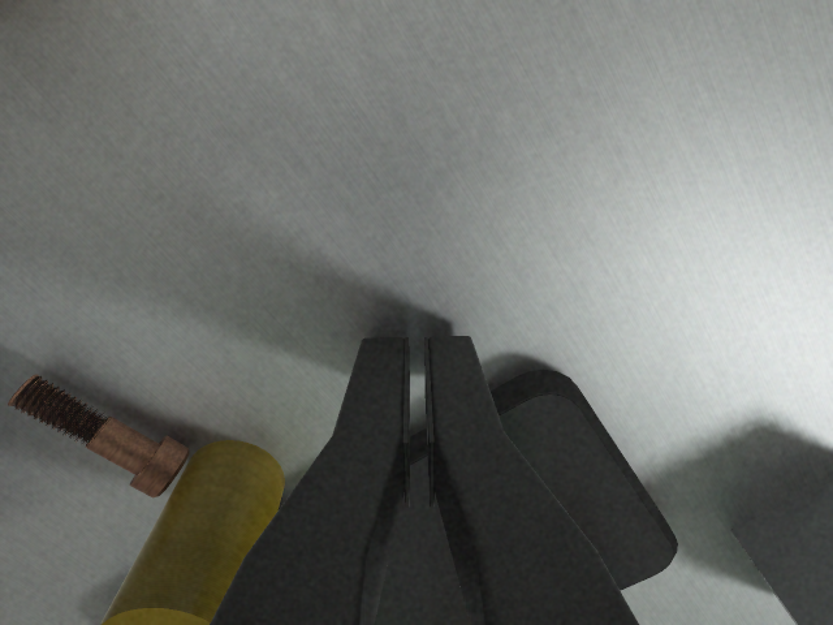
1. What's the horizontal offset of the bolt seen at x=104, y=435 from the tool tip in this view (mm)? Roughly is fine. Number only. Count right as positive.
-66
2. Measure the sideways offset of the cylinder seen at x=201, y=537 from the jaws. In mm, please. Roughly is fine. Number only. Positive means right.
-41
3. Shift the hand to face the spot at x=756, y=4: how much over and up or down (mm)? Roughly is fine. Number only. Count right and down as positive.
(56, -67)
